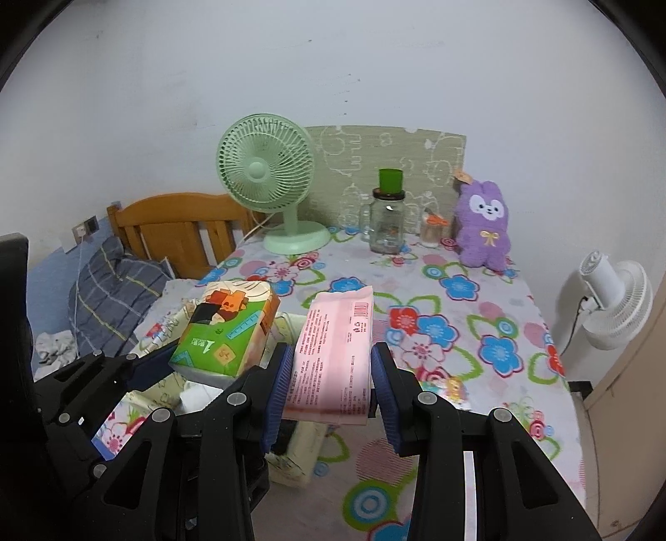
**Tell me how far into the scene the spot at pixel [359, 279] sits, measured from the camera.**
49.9 centimetres

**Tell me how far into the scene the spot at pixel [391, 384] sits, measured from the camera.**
8.8 centimetres

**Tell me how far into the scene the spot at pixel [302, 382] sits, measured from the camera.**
11.6 centimetres

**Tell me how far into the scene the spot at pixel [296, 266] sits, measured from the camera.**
55.2 centimetres

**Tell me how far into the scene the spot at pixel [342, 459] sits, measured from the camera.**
22.4 centimetres

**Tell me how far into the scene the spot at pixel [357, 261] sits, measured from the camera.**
55.5 centimetres

